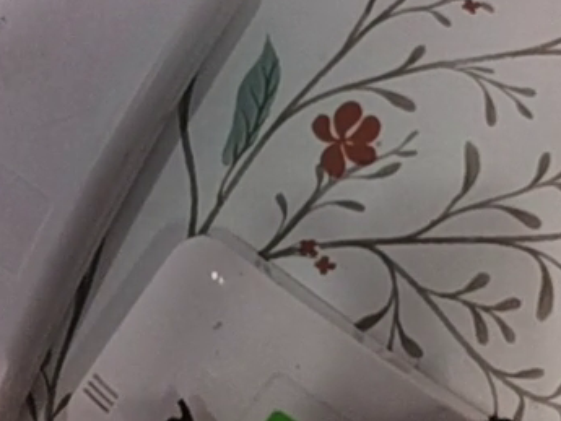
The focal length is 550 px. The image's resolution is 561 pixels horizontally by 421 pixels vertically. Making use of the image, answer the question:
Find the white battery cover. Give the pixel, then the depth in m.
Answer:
[51,190], 0.104 m

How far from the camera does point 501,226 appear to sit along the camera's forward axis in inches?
4.45

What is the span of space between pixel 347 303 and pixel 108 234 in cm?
5.5

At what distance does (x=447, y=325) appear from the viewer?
0.114 m

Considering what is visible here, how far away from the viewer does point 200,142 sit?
0.119 meters

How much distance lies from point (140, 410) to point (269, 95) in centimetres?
7.1

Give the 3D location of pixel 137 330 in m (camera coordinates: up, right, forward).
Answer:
(-0.023, -0.028, 0.104)

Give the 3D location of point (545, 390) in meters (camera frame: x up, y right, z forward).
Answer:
(-0.042, 0.059, 0.111)

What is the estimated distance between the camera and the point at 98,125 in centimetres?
10.3

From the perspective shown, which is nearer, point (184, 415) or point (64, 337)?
point (184, 415)

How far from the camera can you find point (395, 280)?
0.377ft

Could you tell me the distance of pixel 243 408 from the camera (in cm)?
10.0

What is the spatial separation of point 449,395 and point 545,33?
83 millimetres

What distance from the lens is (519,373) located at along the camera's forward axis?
4.40 inches

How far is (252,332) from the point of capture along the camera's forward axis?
0.101 metres
